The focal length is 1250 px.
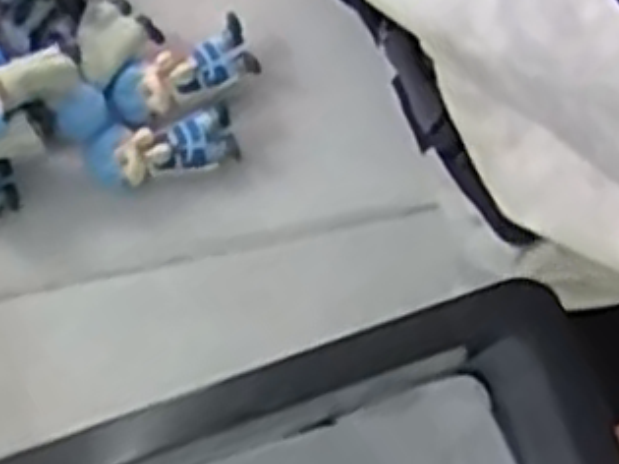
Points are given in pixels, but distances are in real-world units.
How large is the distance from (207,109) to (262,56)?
0.038m

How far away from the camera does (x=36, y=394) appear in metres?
0.523

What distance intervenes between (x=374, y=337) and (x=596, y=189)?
0.312ft

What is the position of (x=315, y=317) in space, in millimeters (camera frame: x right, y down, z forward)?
(2, 36, 540)

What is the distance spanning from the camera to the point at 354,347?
0.433m

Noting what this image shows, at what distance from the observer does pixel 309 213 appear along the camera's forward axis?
21.03 inches

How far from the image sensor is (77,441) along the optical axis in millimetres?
421

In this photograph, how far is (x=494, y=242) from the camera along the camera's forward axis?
1.626 feet

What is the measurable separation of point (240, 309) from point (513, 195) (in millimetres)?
168

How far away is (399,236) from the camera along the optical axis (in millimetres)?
536

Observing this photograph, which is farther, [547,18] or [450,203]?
[450,203]

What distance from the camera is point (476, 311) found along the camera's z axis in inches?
17.24

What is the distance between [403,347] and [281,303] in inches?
4.43

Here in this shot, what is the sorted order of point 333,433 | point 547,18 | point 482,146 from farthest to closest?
1. point 333,433
2. point 482,146
3. point 547,18

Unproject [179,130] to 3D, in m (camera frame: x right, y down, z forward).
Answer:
(-0.053, -0.042, 0.514)

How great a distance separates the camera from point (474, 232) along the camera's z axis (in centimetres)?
49.9

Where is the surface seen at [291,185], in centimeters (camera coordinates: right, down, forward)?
(-0.8, -2.0, 53.3)

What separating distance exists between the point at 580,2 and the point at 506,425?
0.241m

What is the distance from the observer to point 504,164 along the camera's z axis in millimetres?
410

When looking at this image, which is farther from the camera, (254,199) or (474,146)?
(254,199)

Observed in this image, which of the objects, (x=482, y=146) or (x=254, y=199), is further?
(x=254, y=199)

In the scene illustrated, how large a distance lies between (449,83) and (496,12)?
0.095 meters

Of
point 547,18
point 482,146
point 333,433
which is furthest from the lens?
point 333,433
